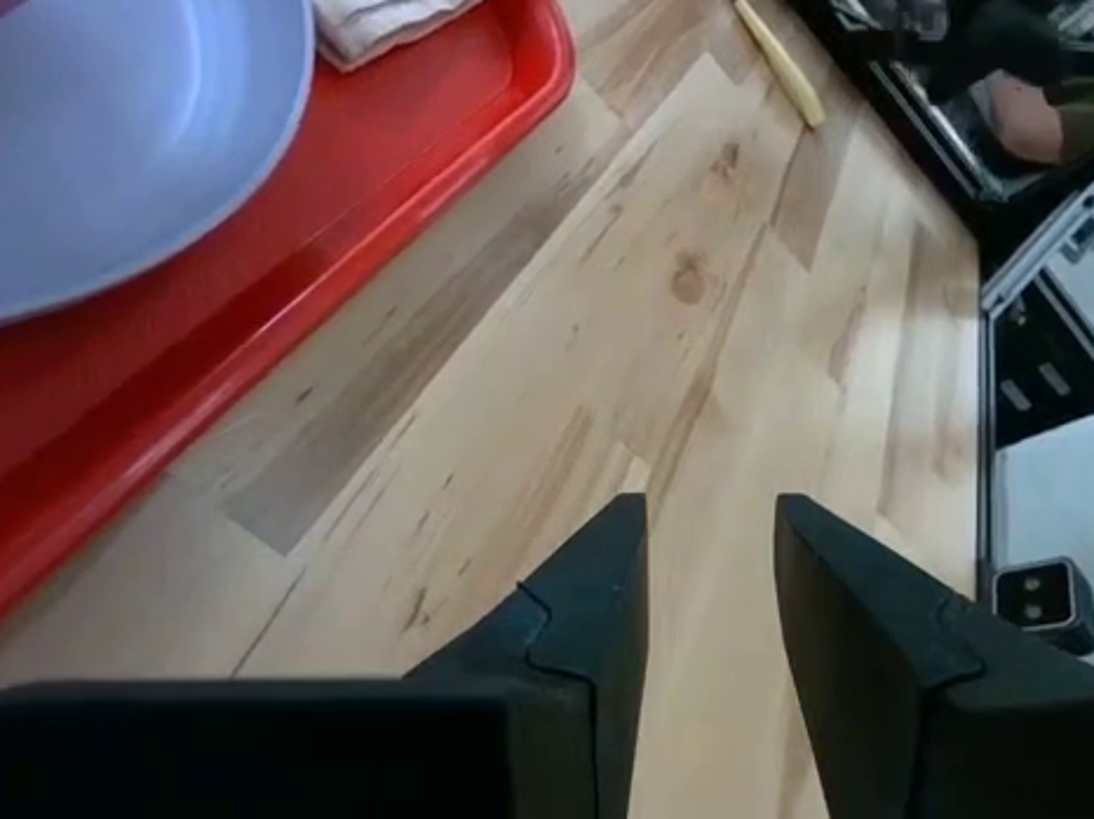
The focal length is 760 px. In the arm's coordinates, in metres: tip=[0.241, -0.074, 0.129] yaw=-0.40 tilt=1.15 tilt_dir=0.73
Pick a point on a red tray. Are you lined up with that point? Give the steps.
Red tray: at (52, 407)
Where the gripper would land if it went straight down: (324, 706)
Offset right in the image ≈ -0.080 m
Offset up in the image ≈ 0.052 m
Image right, in the arm's axes = (cos(yaw), sin(yaw)) = (cos(-0.40), sin(-0.40)) = (0.921, -0.389)
Image up, in the arm's axes = (-sin(yaw), cos(yaw)) = (0.389, 0.921)
Move = offset right × image right + offset up × image up = -0.080 × (0.921, -0.389) + 0.052 × (0.389, 0.921) = (-0.053, 0.079) m
Goal = tip + move = (0.241, -0.074) + (-0.053, 0.079) = (0.188, 0.005) m
Length of the move = √((-0.053)² + 0.079²) = 0.095 m
Lined up (within 0.02 m)? 0.095 ≥ 0.02, so no
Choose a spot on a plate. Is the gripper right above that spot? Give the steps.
Plate: at (95, 118)
Where the gripper would land if it went straight down: (324, 706)
Offset right in the image ≈ -0.103 m
Offset up in the image ≈ 0.131 m
Image right, in the arm's axes = (cos(yaw), sin(yaw)) = (cos(-0.40), sin(-0.40)) = (0.921, -0.389)
Image up, in the arm's axes = (-sin(yaw), cos(yaw)) = (0.389, 0.921)
Move = offset right × image right + offset up × image up = -0.103 × (0.921, -0.389) + 0.131 × (0.389, 0.921) = (-0.044, 0.161) m
Goal = tip + move = (0.241, -0.074) + (-0.044, 0.161) = (0.197, 0.087) m
Length of the move = √((-0.044)² + 0.161²) = 0.167 m
Lined up (within 0.02 m)? 0.167 ≥ 0.02, so no
